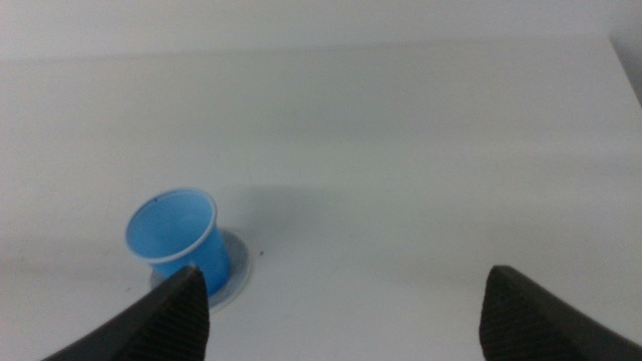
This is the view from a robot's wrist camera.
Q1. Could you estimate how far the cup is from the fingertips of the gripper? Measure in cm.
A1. Approx. 28.5 centimeters.

